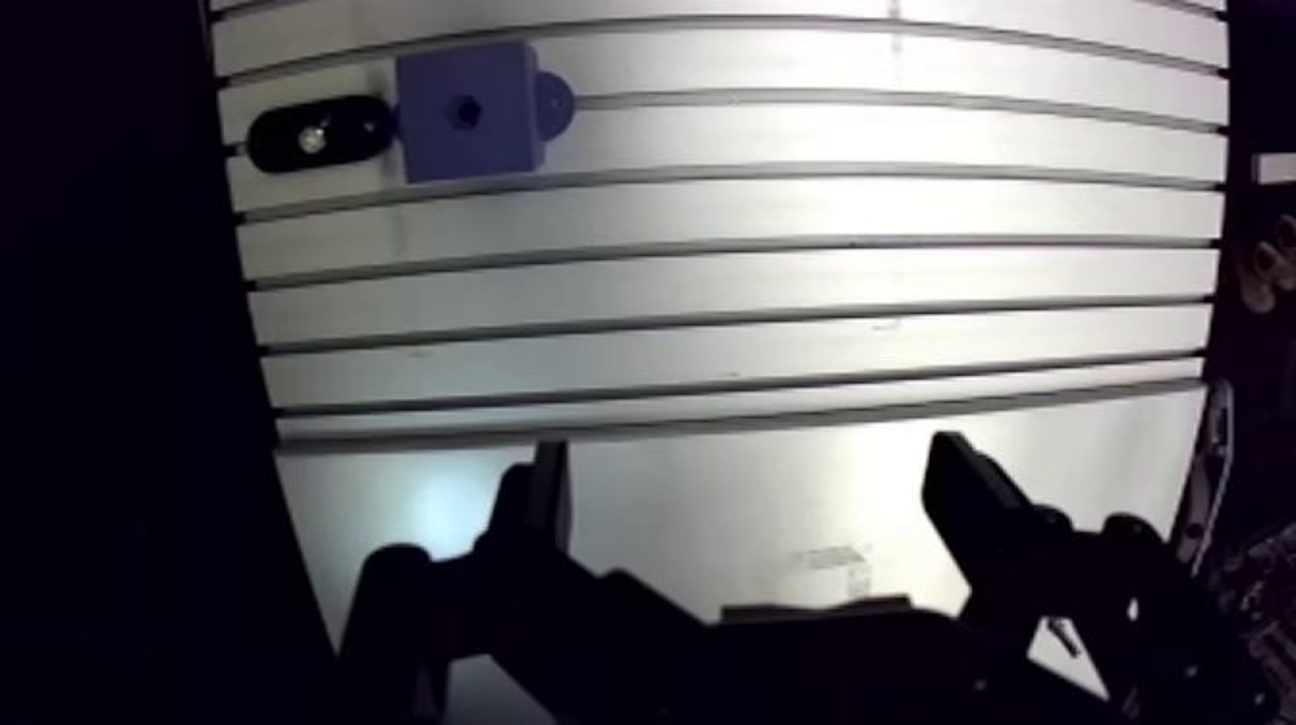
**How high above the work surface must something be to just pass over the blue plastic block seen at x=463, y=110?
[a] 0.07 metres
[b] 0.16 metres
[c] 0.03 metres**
a

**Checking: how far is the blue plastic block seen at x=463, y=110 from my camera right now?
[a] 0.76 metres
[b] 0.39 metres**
b

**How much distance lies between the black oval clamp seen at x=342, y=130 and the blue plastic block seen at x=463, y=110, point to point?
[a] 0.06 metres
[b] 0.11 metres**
b

